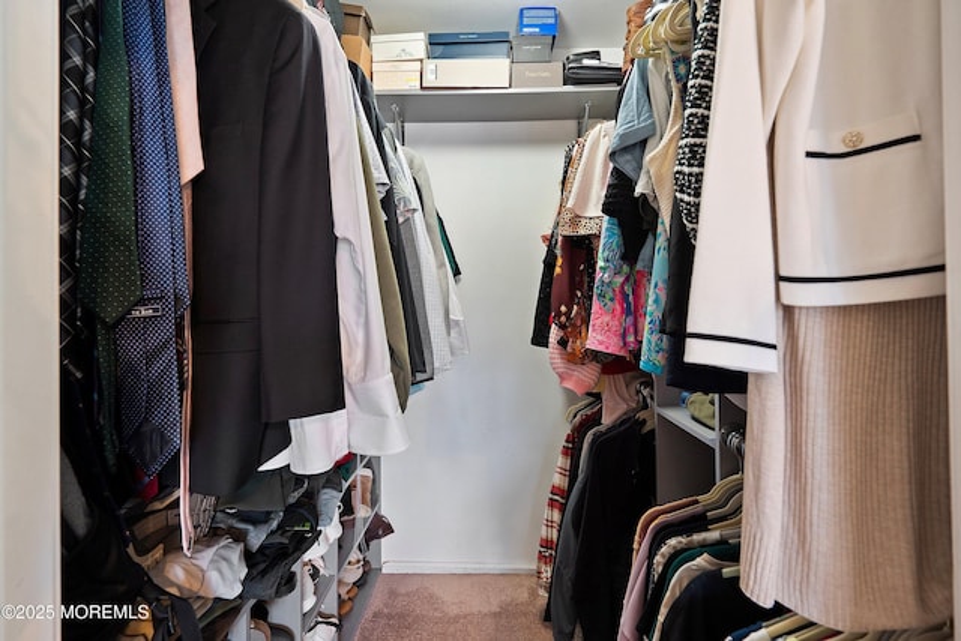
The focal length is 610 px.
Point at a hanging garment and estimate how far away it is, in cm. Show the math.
Position in the image: (352, 296)
Opposite edges: (320, 12), (352, 449)
Apparent span = sqrt((352 - 320)**2 + (449 - 12)**2) = 438 px
Real span ~ 83.4 cm
Distance = focal length * real span / apparent span = 610 * 83.4 / 438 = 116.2 cm
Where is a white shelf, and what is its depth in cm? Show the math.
Position in the image: (500, 102)
Opposite edges: (377, 105), (614, 102)
Apparent span = sqrt((614 - 377)**2 + (105 - 102)**2) = 237 px
Real span ~ 91.3 cm
Distance = focal length * real span / apparent span = 610 * 91.3 / 237 = 235.0 cm
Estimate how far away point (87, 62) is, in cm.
91.1
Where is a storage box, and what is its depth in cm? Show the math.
Position in the image: (467, 74)
Opposite edges: (424, 74), (509, 72)
Apparent span = sqrt((509 - 424)**2 + (74 - 72)**2) = 85 px
Real span ~ 31.6 cm
Distance = focal length * real span / apparent span = 610 * 31.6 / 85 = 226.8 cm
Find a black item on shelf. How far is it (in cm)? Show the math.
Position in the image: (590, 69)
Opposite edges: (565, 65), (622, 74)
Apparent span = sqrt((622 - 565)**2 + (74 - 65)**2) = 58 px
Real span ~ 21.1 cm
Distance = focal length * real span / apparent span = 610 * 21.1 / 58 = 221.9 cm
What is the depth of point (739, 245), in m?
0.911
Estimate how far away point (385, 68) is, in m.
2.219
